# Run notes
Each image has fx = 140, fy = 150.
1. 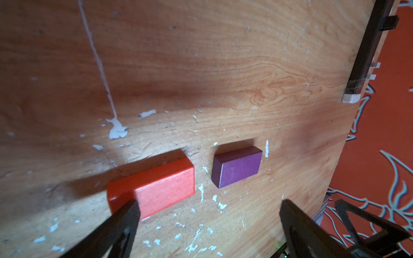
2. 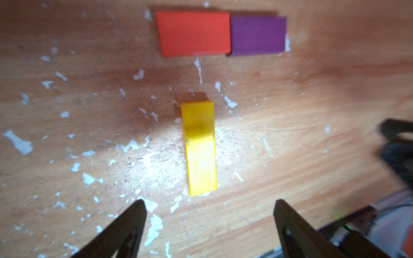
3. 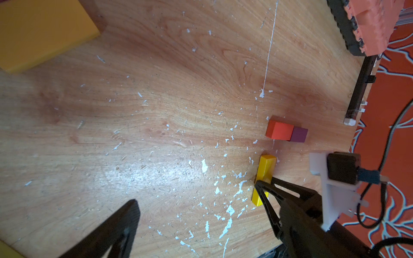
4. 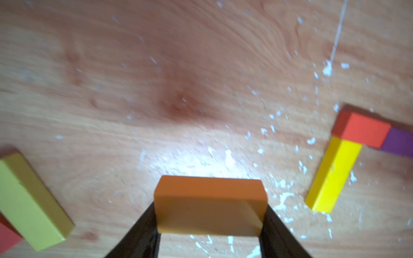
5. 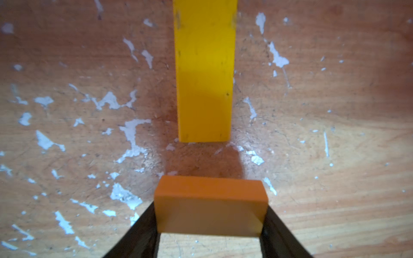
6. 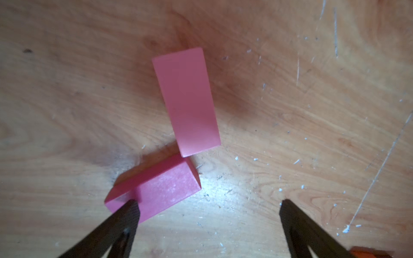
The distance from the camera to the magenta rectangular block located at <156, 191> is 100 mm.
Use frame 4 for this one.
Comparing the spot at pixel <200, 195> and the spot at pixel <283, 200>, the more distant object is the spot at pixel <283, 200>.
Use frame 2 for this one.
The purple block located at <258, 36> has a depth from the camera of 135 mm.
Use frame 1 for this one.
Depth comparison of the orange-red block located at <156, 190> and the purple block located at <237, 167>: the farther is the purple block.
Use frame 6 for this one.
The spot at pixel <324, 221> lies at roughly 179 mm from the camera.
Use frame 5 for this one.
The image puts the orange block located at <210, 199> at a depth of 75 mm.
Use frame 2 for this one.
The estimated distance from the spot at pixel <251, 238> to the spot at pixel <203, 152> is 165 mm.
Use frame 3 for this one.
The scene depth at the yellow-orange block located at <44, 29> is 93 mm.
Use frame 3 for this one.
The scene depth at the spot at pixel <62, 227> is 135 mm.
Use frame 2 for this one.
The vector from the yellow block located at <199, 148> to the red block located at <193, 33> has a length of 93 mm.
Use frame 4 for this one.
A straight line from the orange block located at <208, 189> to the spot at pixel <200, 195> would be 5 mm long.
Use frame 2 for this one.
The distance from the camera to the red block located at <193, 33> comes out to 118 mm.
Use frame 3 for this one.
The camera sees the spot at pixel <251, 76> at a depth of 213 mm.
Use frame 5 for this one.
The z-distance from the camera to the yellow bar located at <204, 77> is 75 mm.
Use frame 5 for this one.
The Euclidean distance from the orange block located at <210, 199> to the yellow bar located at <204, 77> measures 59 mm.
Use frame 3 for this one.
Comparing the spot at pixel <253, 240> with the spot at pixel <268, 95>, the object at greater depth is the spot at pixel <253, 240>.
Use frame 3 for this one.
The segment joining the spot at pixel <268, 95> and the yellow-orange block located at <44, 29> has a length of 253 mm.
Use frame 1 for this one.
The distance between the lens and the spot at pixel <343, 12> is 201 mm.
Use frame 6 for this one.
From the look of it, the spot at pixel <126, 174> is 107 mm from the camera.
